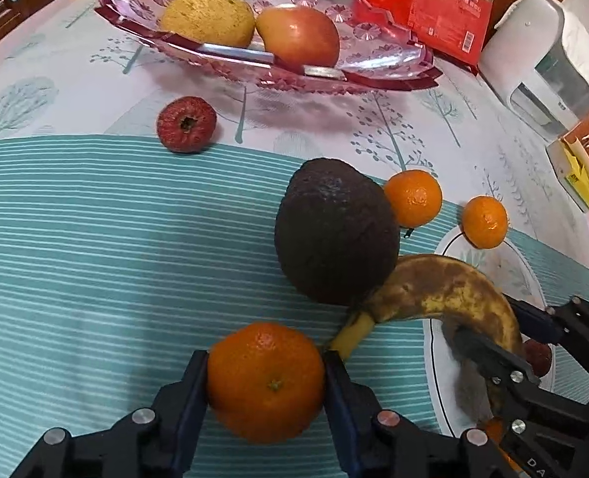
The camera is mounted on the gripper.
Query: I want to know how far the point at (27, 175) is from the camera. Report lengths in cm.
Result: 13.4 cm
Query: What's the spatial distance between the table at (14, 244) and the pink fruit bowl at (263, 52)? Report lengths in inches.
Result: 6.4 in
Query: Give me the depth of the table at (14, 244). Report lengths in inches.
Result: 4.5 in
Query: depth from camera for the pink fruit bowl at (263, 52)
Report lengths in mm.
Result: 126 mm
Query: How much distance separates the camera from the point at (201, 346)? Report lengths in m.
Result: 0.127 m
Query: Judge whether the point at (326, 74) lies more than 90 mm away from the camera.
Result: yes
